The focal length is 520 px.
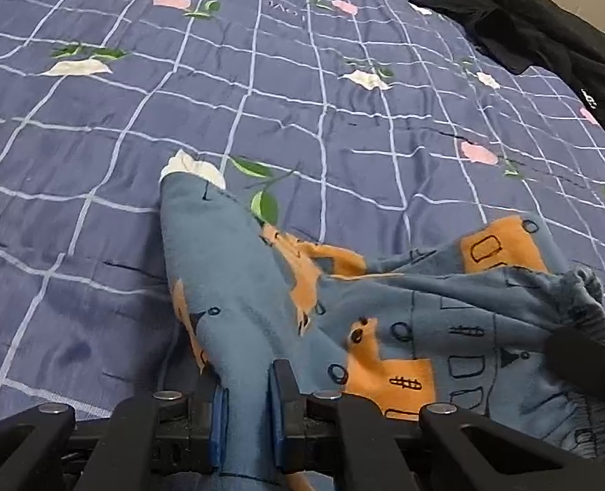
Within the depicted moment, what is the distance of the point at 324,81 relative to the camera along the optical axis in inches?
18.98

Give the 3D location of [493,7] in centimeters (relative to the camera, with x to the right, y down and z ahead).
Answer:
(33.2, -39.9, 78.2)

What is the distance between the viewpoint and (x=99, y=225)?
0.253 meters

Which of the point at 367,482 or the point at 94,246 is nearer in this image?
the point at 367,482

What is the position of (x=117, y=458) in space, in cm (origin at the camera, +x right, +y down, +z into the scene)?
(-2.9, 3.4, 7.4)

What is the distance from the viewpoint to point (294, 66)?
0.484m

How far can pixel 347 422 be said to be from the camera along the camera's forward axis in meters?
0.094

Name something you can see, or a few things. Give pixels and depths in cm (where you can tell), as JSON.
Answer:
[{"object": "black garment", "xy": [585, 59], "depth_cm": 88.8}, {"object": "pants", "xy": [382, 318]}]

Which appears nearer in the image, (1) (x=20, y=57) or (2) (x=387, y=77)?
(1) (x=20, y=57)

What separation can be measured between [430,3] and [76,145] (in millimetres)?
779

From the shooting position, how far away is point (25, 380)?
17.8 cm

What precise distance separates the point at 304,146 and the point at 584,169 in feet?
1.259

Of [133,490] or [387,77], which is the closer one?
[133,490]

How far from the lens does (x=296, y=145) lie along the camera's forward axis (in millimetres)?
372

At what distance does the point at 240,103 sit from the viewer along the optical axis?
393mm

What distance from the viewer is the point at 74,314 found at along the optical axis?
0.215 m

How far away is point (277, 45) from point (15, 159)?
12.70 inches

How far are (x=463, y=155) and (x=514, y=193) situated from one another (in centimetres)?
5.9
